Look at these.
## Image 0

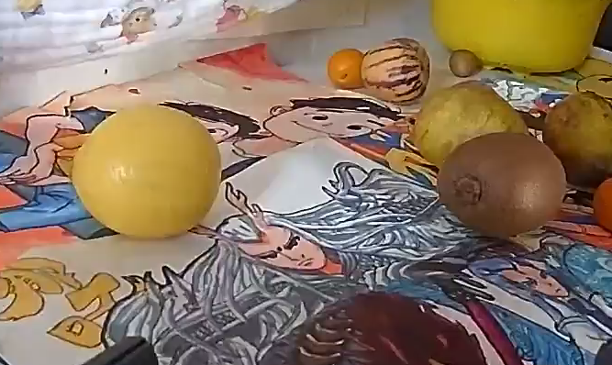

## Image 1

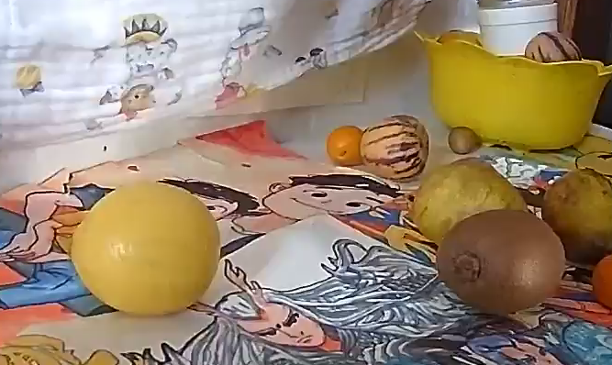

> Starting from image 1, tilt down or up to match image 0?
Down.
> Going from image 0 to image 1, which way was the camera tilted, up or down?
Up.
